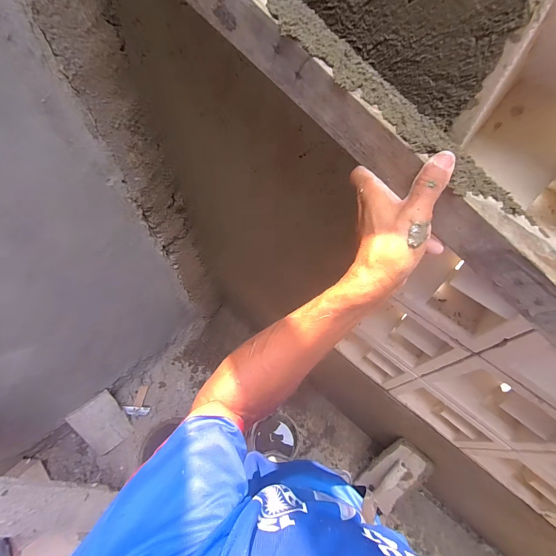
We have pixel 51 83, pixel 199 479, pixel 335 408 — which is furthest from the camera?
pixel 335 408

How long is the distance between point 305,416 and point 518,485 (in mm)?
761

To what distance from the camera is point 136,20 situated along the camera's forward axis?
0.462 metres

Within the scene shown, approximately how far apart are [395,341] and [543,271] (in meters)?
0.427

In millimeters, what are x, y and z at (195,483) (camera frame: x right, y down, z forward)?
(-64, 160, 235)

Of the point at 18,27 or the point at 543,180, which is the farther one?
the point at 18,27

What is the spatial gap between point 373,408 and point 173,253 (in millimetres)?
1017

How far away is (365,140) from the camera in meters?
0.276

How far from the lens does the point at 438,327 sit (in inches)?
18.68

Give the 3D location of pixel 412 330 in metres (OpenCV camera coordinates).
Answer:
(0.249, 0.096, 0.557)

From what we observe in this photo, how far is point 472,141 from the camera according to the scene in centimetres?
29.6

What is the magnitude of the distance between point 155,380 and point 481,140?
1.441 meters

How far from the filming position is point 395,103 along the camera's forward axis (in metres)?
0.256

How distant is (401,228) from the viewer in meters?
0.241

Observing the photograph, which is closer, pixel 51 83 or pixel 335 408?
pixel 51 83

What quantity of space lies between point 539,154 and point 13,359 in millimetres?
1150

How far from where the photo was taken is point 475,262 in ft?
0.942

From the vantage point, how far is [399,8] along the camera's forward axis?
0.775 feet

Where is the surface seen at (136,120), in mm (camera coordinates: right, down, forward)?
(-281, -312, 599)

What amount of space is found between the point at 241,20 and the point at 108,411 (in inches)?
53.79

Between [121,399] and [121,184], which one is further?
[121,399]

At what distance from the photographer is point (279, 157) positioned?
1.494 feet

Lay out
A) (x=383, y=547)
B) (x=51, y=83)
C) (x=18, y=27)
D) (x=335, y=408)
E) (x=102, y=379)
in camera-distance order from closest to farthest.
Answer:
1. (x=383, y=547)
2. (x=18, y=27)
3. (x=51, y=83)
4. (x=102, y=379)
5. (x=335, y=408)
